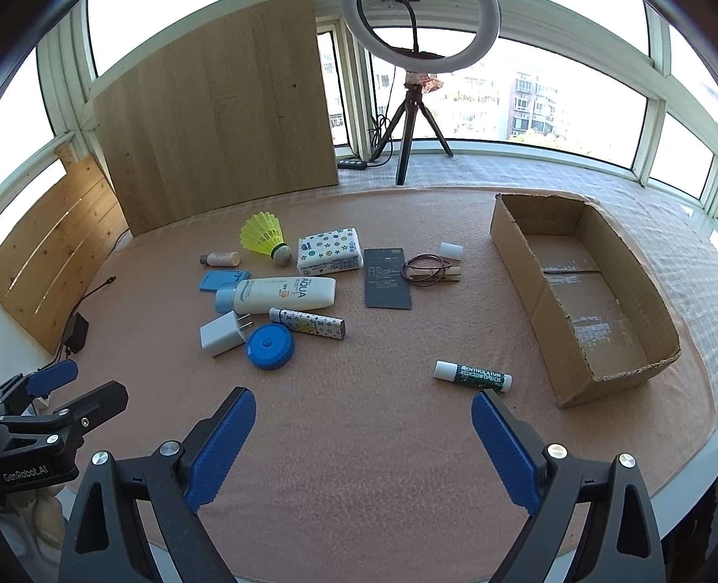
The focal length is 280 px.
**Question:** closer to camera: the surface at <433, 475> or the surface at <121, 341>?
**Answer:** surface at <433, 475>

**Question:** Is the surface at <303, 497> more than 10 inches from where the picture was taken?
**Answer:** No

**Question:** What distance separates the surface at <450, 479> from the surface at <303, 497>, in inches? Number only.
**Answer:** 4.6

